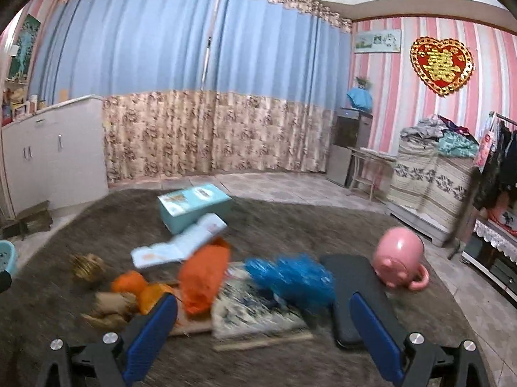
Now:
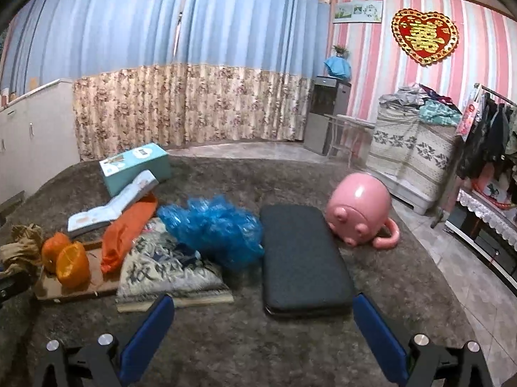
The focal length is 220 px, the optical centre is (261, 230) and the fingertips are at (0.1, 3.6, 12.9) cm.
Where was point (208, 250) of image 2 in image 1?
[292, 297]
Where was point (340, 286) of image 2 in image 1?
[390, 325]
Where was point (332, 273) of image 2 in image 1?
[382, 313]
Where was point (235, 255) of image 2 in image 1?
[316, 302]
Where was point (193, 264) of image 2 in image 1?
[279, 308]
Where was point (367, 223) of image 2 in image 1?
[406, 272]
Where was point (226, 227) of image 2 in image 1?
[312, 281]
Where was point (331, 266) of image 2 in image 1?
[381, 308]
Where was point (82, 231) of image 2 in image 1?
[152, 269]
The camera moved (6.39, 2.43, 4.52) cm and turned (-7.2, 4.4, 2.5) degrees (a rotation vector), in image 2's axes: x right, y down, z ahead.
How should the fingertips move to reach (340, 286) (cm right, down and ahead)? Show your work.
In image 1: (390, 325)
Lens distortion: too large to triangulate
Depth by eye ≈ 17.8 cm
Right of the camera ≈ 6.9 cm
Down from the camera ≈ 4.9 cm
Offset = (right, down, depth) - fingertips = (6.9, 4.9, 17.8) - (0.1, 3.6, 12.9) = (6.8, 1.3, 4.9) cm
Between the fingers? no
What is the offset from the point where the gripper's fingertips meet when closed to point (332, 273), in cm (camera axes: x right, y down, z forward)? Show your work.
In image 1: (382, 313)
Lens distortion: too large to triangulate
Depth by eye ≈ 19.0 cm
Right of the camera ≈ 6.4 cm
Down from the camera ≈ 3.9 cm
Offset = (right, down, depth) - fingertips = (6.4, 3.9, 19.0) - (0.1, 3.6, 12.9) = (6.3, 0.3, 6.1) cm
Between the fingers? no
